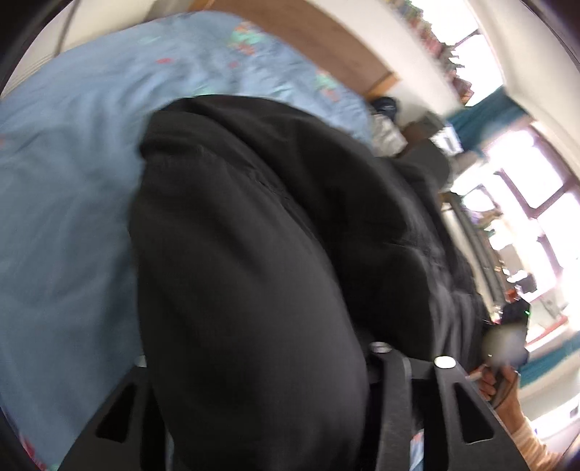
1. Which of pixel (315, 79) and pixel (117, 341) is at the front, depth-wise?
Closer: pixel (117, 341)
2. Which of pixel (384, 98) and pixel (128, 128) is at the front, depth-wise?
Closer: pixel (128, 128)
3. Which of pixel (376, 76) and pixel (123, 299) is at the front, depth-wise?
Closer: pixel (123, 299)
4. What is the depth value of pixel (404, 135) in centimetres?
166.7 cm.
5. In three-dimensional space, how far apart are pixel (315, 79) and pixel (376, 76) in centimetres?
Estimated: 68.1 cm.
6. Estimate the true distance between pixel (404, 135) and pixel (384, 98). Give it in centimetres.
I get 44.4 cm.
